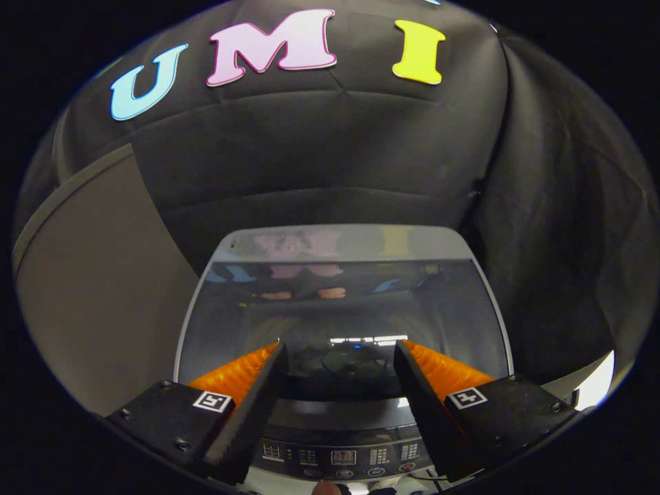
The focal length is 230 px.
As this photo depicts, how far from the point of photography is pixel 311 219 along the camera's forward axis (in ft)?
2.38

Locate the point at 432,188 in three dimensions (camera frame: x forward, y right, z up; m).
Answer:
(0.664, 0.332, 0.228)

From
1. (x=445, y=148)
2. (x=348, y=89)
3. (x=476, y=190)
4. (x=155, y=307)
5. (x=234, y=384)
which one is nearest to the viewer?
(x=234, y=384)

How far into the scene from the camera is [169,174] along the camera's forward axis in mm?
551

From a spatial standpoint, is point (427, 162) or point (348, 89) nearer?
point (348, 89)

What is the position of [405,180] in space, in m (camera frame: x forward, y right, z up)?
(0.646, 0.231, 0.241)

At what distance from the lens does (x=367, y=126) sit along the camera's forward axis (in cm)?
53.0

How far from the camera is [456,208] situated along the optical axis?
72.3cm

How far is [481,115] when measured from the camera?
45.8 cm

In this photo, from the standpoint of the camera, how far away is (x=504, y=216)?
0.58m

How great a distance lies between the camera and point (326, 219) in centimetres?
72.8

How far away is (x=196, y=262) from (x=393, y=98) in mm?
960

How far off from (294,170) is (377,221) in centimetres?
33.4

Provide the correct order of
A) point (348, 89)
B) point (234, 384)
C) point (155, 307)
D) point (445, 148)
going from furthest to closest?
1. point (445, 148)
2. point (348, 89)
3. point (155, 307)
4. point (234, 384)

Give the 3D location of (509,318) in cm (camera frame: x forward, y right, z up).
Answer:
(59.6, 66.0, -29.5)

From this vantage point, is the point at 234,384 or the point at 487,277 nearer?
the point at 234,384

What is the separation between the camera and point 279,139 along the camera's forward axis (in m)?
0.54

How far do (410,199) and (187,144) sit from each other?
737 millimetres

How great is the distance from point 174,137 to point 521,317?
4.338 feet

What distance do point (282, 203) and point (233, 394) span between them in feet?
2.14

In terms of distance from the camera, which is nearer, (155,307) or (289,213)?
(155,307)

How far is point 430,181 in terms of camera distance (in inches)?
25.44

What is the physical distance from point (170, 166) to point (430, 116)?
79.9cm
